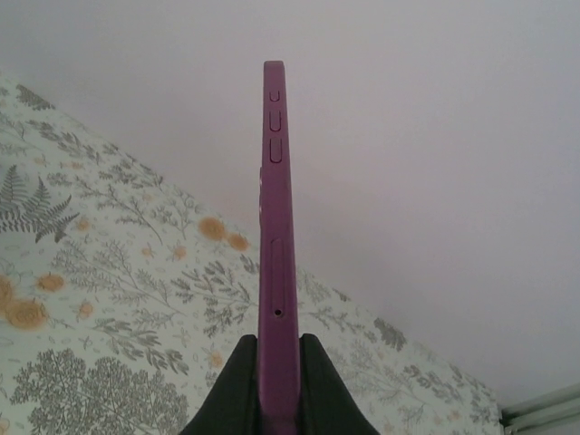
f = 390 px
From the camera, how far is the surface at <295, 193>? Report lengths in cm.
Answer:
Roughly 50.5 cm
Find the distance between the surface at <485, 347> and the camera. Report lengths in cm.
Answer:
Roughly 56.0 cm
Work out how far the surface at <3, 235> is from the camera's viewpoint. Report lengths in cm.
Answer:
Roughly 38.9 cm
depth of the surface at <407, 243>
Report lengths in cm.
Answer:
Roughly 49.9 cm
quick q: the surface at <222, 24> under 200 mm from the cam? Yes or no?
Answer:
No
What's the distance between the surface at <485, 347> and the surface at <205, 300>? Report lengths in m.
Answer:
Roughly 0.402 m
